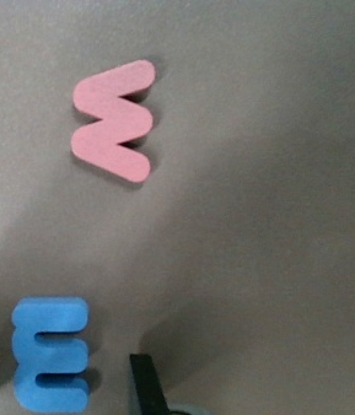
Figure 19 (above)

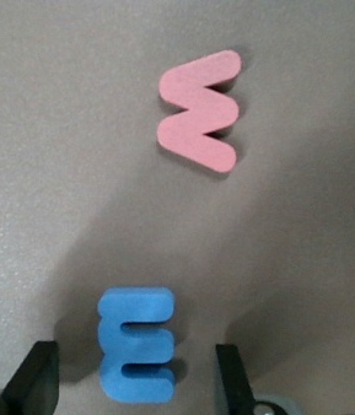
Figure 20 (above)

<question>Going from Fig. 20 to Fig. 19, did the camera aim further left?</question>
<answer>No</answer>
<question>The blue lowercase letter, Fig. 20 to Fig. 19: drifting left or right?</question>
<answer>Left</answer>
